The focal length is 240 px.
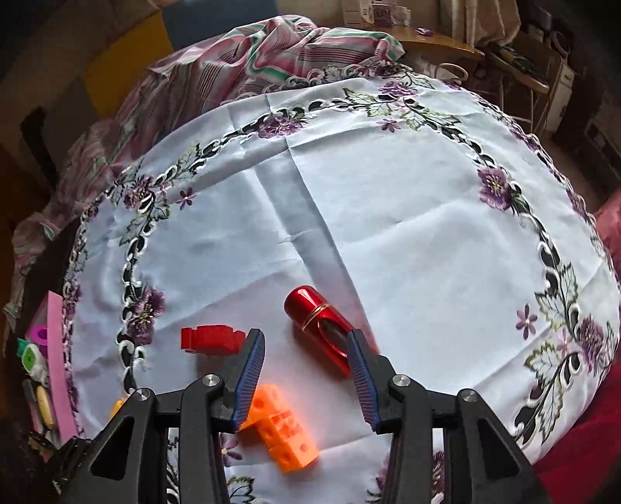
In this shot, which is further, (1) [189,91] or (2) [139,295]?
(1) [189,91]

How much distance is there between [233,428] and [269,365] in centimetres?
10.1

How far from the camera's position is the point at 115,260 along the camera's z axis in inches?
9.38

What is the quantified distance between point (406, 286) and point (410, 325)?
3.0 cm

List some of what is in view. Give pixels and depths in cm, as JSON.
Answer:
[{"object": "red cylinder", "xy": [318, 322], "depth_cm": 14.8}, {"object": "red block", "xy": [210, 339], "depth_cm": 14.6}, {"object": "orange block", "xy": [283, 434], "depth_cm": 11.9}]

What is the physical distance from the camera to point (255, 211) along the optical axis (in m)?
0.223

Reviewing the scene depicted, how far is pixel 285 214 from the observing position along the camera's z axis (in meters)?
0.214

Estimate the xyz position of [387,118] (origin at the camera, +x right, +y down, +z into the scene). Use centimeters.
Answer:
(10.7, -19.9, 25.2)

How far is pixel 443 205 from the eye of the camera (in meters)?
0.190

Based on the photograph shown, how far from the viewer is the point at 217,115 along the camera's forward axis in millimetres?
310

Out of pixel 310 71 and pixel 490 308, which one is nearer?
pixel 490 308

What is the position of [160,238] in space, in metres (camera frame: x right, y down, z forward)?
(-0.165, -0.037, 0.236)

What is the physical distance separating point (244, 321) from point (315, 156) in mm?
185

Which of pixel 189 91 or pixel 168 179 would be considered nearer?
pixel 168 179

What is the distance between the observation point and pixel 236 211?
0.228 meters

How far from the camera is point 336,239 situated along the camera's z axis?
0.193 meters

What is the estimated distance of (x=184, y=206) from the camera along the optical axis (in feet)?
0.815

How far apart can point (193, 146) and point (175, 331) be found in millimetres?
273
